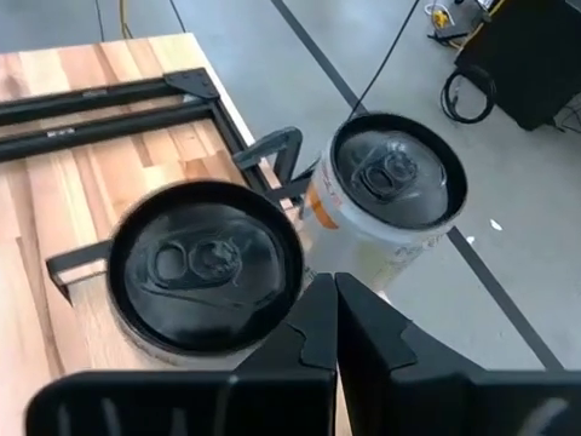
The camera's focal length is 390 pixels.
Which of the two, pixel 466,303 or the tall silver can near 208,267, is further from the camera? pixel 466,303
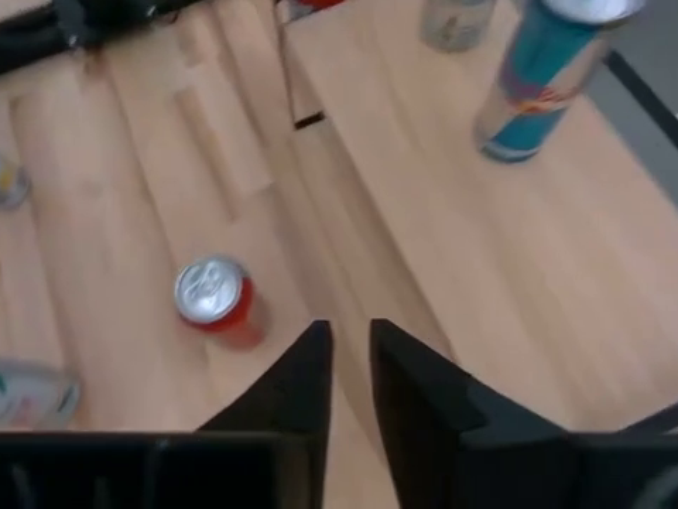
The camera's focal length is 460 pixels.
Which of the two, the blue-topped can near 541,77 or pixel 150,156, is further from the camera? pixel 150,156
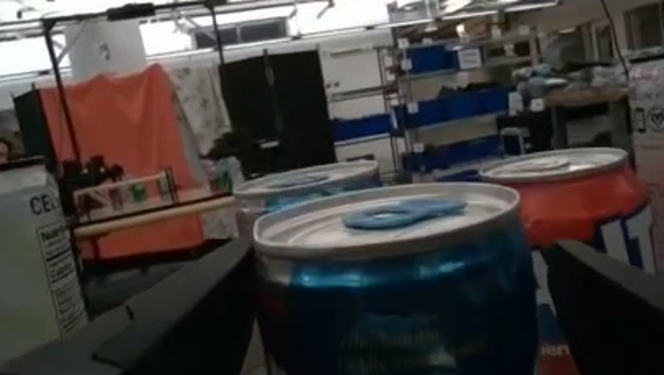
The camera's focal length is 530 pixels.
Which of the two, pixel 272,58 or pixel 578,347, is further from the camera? pixel 272,58
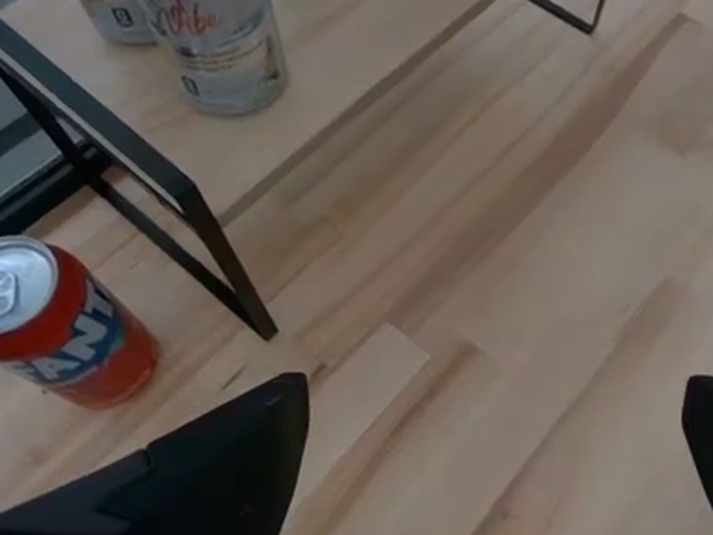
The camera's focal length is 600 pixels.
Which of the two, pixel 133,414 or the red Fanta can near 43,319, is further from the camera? pixel 133,414
